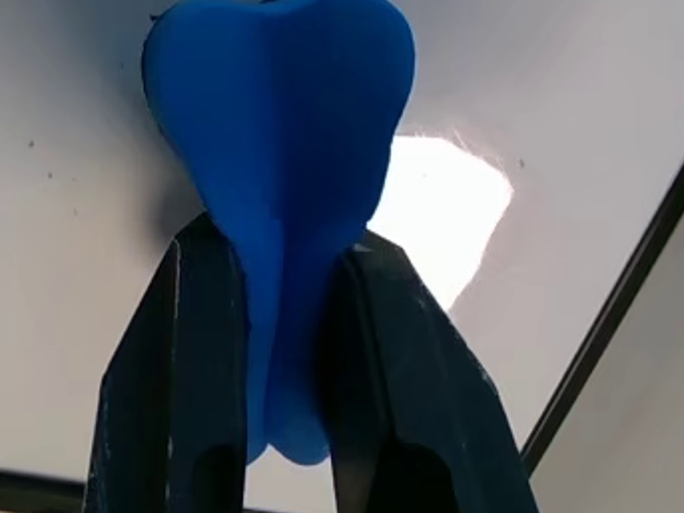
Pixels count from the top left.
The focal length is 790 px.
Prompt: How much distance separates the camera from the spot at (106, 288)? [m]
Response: About 0.138 m

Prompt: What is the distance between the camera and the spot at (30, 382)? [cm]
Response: About 14.7 cm

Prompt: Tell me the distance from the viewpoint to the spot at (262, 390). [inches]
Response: About 4.6 in

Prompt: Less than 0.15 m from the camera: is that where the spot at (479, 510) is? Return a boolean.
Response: True

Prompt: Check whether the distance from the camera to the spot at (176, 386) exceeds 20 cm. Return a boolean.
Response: False

